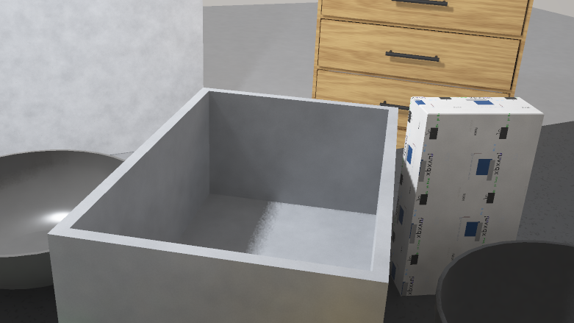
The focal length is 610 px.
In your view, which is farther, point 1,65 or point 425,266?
point 1,65

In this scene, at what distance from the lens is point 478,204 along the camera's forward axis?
49.3cm

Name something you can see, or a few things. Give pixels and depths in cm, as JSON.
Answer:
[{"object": "bowl", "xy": [22, 212], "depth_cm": 59.4}, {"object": "box", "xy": [459, 182], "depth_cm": 48.2}]

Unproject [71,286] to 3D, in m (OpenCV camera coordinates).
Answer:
(-0.131, 0.076, 0.375)

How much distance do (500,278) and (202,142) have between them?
1.028ft

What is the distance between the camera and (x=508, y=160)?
48.0 cm

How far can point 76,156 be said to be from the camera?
61.3cm

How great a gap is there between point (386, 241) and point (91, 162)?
0.35 meters

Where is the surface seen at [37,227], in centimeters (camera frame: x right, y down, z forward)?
(-23.8, 6.3, 58.6)

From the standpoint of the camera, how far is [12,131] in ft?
6.74

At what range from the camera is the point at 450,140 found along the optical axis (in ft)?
1.53

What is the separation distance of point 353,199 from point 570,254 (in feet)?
0.78

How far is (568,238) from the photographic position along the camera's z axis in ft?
2.04

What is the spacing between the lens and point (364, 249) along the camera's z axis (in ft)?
1.91

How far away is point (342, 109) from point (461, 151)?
6.38 inches

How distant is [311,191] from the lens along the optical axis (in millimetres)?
647

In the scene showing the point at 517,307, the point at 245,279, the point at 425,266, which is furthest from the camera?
the point at 425,266
